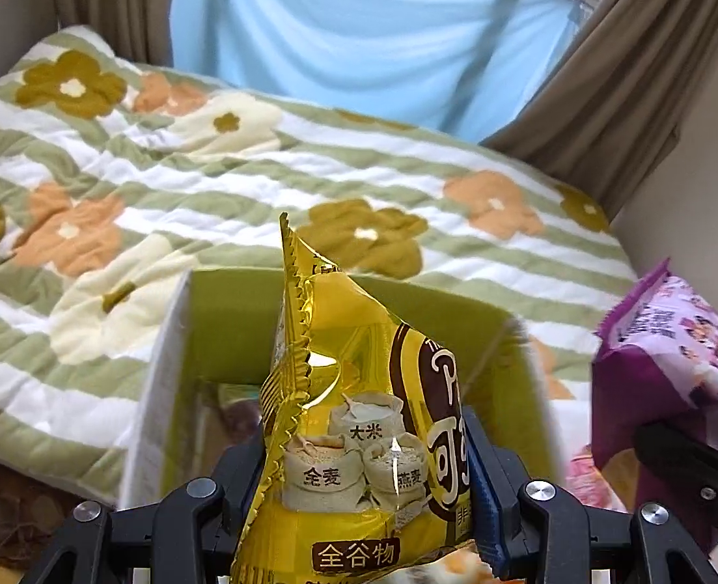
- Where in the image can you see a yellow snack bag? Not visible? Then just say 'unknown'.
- <353, 435>
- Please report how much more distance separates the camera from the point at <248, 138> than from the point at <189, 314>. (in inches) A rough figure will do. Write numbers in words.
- Twenty-four inches.
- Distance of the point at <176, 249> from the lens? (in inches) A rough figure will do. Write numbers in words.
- Twenty-five inches.
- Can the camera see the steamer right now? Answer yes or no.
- No.
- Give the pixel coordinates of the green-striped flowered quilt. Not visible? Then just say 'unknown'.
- <112, 188>
